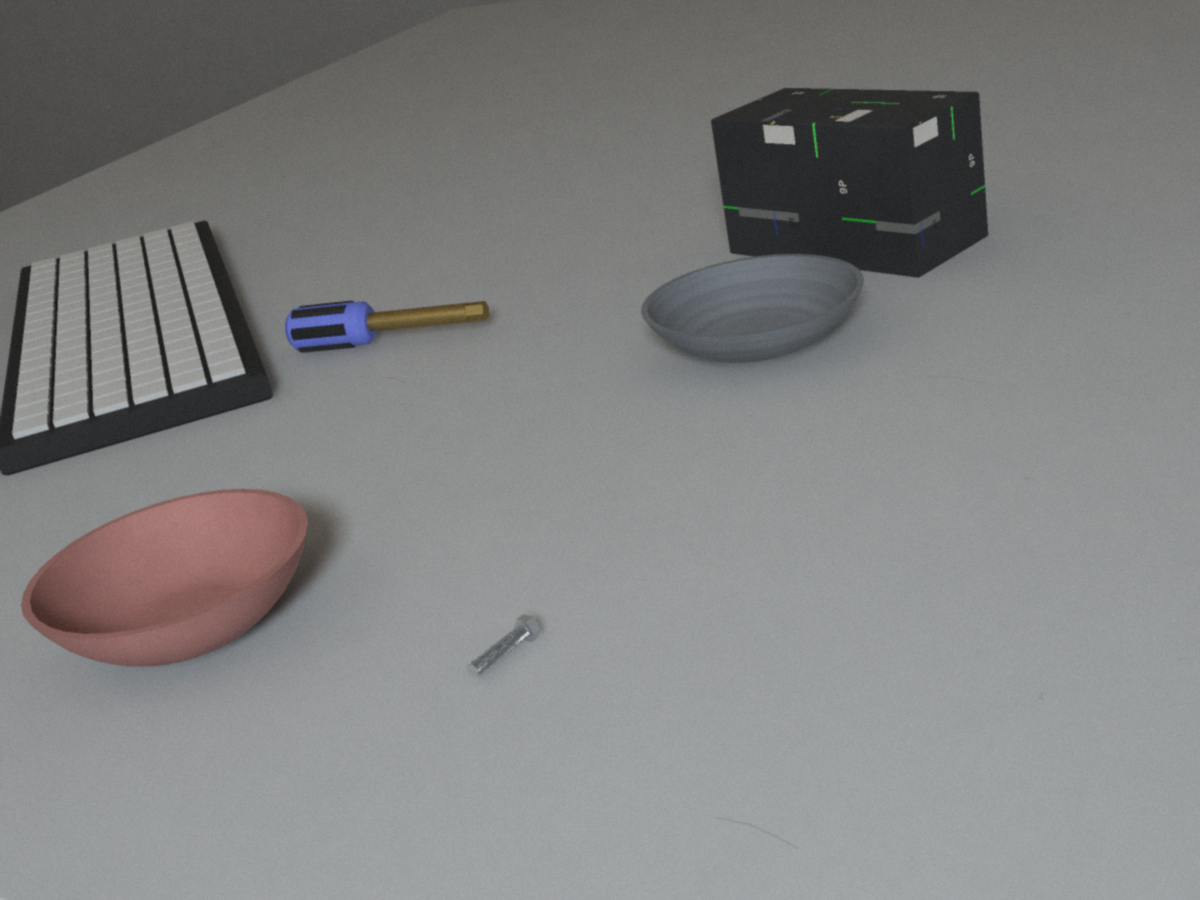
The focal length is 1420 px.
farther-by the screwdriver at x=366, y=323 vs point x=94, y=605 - 222mm
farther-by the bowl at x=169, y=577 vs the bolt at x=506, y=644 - 81mm
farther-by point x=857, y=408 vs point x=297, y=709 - 123mm
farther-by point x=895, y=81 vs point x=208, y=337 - 315mm
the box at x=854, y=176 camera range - 688mm
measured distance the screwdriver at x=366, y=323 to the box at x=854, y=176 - 257mm
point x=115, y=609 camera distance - 514mm
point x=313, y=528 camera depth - 560mm
